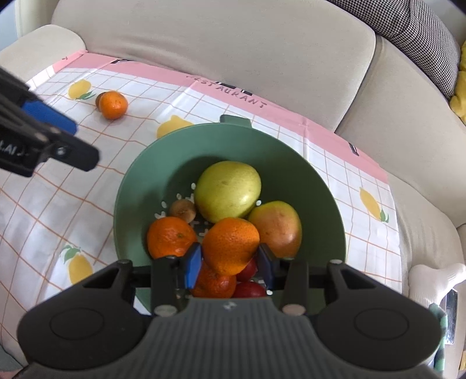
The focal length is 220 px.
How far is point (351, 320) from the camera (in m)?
0.048
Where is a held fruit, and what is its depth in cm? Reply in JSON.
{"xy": [170, 236], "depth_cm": 18.1}
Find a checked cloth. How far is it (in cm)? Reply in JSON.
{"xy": [58, 187], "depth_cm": 21.0}
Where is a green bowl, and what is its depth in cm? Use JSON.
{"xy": [317, 187], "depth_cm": 21.5}
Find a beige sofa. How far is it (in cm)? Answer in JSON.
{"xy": [233, 58], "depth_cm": 41.9}
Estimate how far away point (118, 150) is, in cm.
25.6
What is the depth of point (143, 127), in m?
0.282
